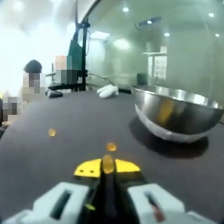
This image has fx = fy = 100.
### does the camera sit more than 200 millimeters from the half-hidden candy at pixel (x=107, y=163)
no

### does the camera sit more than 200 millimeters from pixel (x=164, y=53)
yes

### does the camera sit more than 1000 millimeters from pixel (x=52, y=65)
yes

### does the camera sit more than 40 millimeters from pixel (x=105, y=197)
yes

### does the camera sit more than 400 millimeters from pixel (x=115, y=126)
no

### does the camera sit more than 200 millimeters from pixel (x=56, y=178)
no

